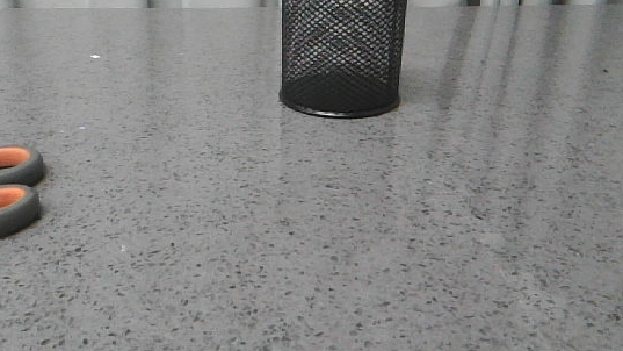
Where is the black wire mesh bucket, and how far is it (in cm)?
(342, 19), 33.4 cm
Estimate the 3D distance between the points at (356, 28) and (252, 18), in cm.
36.9
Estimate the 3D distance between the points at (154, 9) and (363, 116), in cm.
44.0
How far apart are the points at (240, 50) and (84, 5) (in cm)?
20.3
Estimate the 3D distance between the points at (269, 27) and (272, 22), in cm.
0.7
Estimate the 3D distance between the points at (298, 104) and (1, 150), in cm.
17.8
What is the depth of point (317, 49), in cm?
34.8
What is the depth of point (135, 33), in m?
0.686
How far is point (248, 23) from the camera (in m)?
0.692
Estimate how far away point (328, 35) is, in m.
0.340
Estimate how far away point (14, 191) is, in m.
0.258
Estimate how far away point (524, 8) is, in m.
0.704
